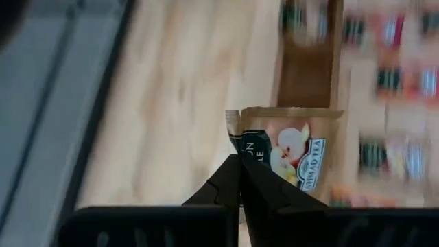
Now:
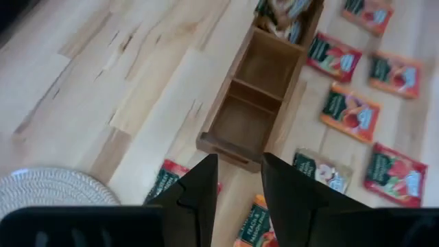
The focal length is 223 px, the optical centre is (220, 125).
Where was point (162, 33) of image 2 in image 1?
[205, 71]
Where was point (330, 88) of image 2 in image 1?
[378, 60]
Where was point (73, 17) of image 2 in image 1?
[138, 87]
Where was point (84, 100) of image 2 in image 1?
[168, 148]
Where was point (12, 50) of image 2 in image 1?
[111, 128]
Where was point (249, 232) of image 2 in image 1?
hidden
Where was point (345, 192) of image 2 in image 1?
[429, 161]
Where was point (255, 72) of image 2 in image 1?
[296, 75]
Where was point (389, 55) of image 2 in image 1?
out of view
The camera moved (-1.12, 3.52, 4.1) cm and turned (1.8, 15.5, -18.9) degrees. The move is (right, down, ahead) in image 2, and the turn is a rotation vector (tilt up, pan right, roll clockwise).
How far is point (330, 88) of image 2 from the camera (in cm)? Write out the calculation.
In image 1: (378, 60)
Lens distortion: small
Corrected for the turn = (378, 60) rotated by (-1.8, -15.5, 18.9) degrees = (310, 114)
Disparity in y = 114 - 88 = 26 px
Pixels from centre = 114 - 125 = -11 px
Depth = (focal length * move down - pixels from centre * move ahead) / disparity = (223 * 3.52 - (-11) * 4.1) / 26 = (784.96 - (-45.1)) / 26 = 830.06 / 26 = 31.9 cm
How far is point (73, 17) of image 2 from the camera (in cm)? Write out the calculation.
In image 1: (138, 87)
Lens distortion: small
Corrected for the turn = (138, 87) rotated by (-1.8, -15.5, 18.9) degrees = (81, 51)
Disparity in y = 51 - 17 = 34 px
Pixels from centre = 51 - 125 = -74 px
Depth = (focal length * move down - pixels from centre * move ahead) / disparity = (223 * 3.52 - (-74) * 4.1) / 34 = (784.96 - (-303.4)) / 34 = 1088.36 / 34 = 32.0 cm
